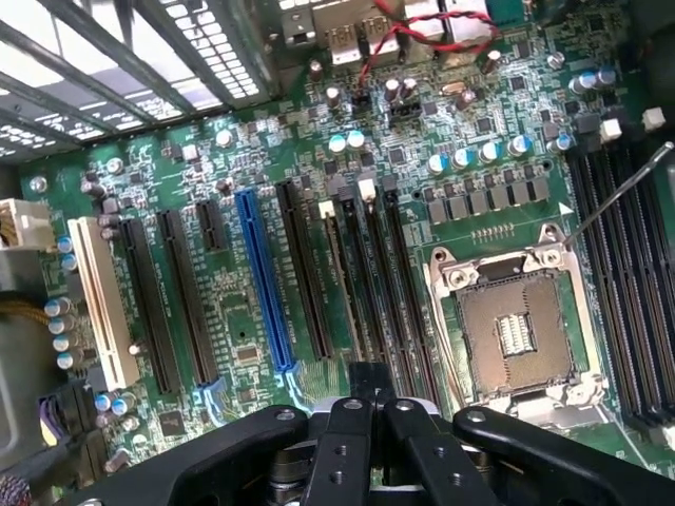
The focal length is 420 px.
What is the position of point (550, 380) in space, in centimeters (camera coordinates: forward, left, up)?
(20.7, -10.7, -6.2)

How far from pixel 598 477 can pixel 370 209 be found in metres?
0.142

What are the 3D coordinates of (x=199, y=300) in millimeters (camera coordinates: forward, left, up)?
(213, 70, -22)

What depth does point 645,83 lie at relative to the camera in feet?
0.668

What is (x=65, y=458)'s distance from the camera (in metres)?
0.160

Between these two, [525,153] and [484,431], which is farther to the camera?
[525,153]

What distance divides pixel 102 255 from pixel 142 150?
0.188 ft

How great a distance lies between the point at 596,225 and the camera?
20.1 centimetres

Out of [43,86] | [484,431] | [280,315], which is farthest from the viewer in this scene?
[280,315]

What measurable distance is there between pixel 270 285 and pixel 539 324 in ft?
0.444

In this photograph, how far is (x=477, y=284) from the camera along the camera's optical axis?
0.206 metres

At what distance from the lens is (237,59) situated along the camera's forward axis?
161 mm

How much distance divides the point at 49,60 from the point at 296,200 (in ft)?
0.356

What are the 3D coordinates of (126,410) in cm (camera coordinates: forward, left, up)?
(20.8, 10.7, -7.7)

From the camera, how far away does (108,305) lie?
0.665 ft

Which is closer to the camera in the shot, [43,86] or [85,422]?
[43,86]

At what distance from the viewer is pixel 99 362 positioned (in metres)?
0.215

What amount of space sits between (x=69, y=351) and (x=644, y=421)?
0.939 feet

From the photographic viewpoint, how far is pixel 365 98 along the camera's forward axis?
192 millimetres

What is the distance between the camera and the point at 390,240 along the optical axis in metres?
0.207

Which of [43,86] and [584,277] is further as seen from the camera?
[584,277]

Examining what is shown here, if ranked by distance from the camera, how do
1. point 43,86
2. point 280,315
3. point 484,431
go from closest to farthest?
1. point 484,431
2. point 43,86
3. point 280,315

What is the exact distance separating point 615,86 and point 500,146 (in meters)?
0.064
